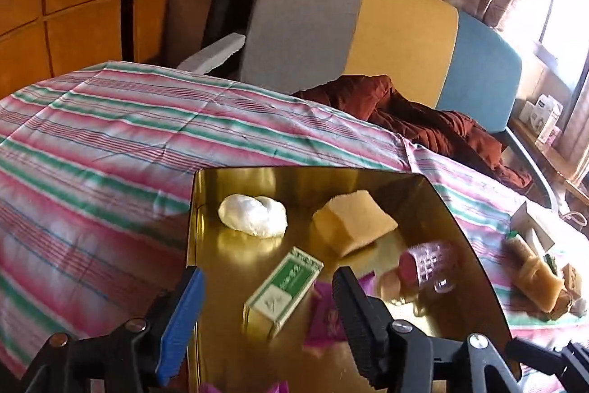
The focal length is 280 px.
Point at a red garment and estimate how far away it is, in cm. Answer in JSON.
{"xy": [431, 117], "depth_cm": 56.2}
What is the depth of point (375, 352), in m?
0.068
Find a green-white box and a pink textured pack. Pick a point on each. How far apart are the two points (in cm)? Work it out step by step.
Green-white box: at (284, 289), depth: about 20.3 cm
Pink textured pack: at (425, 264), depth: about 23.6 cm
Offset across the image: about 14.2 cm
Depth offset = 23.6 - 20.3 = 3.3 cm
Total distance = sqrt(offset across the image^2 + depth offset^2) = sqrt(14.2^2 + 3.3^2) = 14.6 cm
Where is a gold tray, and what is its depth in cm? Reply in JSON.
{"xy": [468, 257], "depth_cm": 23.2}
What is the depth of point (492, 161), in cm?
54.5
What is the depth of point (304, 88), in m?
0.957
